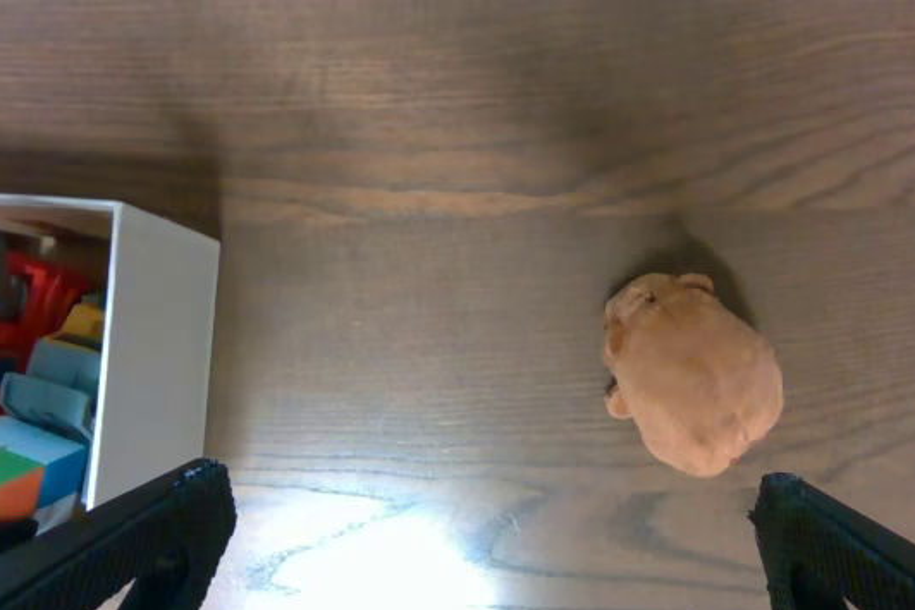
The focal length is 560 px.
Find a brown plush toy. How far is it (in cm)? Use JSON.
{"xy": [690, 361], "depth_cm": 28.3}
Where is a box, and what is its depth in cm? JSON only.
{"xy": [162, 256], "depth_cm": 29.9}
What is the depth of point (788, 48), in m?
0.378
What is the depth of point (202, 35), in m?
0.378
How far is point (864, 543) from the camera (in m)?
0.068
